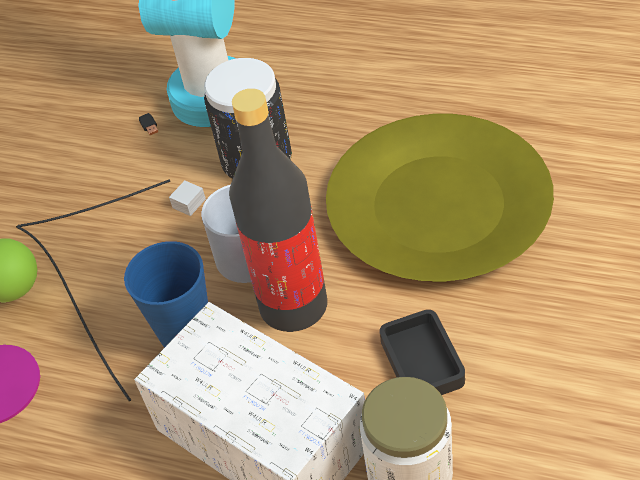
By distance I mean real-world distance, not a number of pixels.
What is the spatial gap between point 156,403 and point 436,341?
29.7 centimetres

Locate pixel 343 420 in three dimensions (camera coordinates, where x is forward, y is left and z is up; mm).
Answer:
(936, -21, -162)

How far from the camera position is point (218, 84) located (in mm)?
1190

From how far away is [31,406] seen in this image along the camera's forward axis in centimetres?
109.4

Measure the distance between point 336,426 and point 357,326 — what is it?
200 millimetres

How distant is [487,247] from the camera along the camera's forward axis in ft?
3.777

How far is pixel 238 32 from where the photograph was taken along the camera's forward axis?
1457 mm

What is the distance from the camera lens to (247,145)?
0.938 m

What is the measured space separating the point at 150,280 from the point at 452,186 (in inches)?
14.63

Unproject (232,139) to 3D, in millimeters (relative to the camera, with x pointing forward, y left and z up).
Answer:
(1205, 101, 116)

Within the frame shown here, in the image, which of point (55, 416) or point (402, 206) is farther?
point (402, 206)

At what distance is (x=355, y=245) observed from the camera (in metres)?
1.159

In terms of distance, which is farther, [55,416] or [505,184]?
[505,184]

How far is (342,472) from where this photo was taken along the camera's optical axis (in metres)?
0.989

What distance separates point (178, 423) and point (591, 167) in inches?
22.48

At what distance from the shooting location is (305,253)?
3.398ft

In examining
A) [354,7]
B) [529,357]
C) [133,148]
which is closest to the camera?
[529,357]
